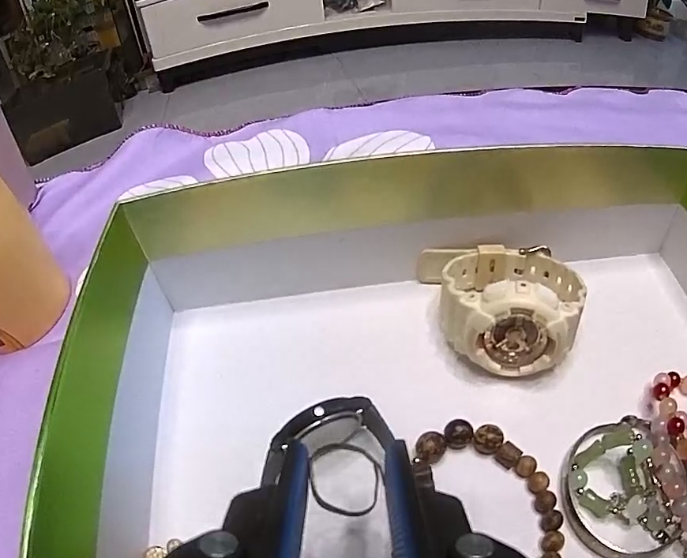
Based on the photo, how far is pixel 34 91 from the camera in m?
1.310

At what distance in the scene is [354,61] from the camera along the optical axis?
1583 mm

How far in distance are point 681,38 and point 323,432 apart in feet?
9.727

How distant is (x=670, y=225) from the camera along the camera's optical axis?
221 millimetres

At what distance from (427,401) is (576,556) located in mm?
88

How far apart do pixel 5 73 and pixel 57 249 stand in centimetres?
336.0

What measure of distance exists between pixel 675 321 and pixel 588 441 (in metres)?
0.092

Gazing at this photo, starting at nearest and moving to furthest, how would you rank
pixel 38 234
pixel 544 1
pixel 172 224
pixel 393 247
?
pixel 172 224 < pixel 393 247 < pixel 38 234 < pixel 544 1

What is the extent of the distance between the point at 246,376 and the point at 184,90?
5.326 ft

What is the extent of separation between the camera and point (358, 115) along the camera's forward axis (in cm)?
36.7

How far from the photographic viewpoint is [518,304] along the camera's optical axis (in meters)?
0.171

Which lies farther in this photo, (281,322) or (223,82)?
(223,82)

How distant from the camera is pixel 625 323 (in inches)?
8.17

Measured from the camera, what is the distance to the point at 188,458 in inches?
7.13

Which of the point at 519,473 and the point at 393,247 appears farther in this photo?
the point at 393,247

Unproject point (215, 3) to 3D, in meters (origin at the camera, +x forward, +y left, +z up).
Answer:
(1.374, 0.414, 0.917)

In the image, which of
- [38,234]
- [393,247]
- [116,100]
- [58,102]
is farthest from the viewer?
[116,100]

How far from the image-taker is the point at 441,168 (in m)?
0.192

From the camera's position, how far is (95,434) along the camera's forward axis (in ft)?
0.461

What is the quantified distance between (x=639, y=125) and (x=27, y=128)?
167.1cm

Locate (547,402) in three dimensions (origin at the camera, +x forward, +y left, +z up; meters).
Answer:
(0.185, -0.085, -0.050)

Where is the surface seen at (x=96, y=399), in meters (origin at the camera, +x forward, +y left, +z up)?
(0.146, 0.084, -0.039)

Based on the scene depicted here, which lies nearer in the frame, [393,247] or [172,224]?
[172,224]
